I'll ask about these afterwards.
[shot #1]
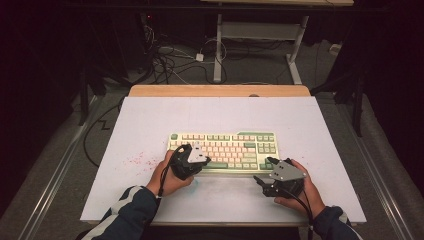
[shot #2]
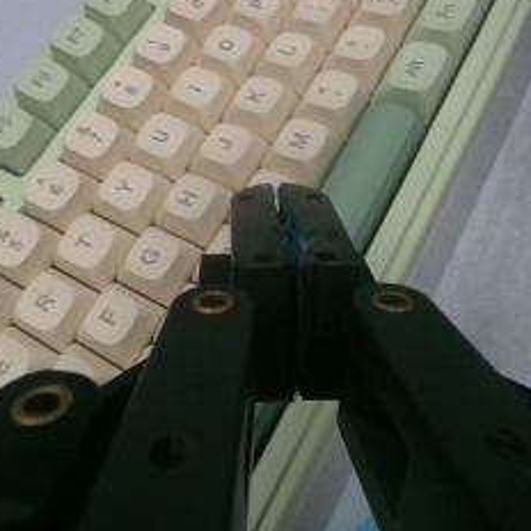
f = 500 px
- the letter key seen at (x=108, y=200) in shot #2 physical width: 22 mm
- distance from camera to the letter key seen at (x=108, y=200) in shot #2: 179 mm
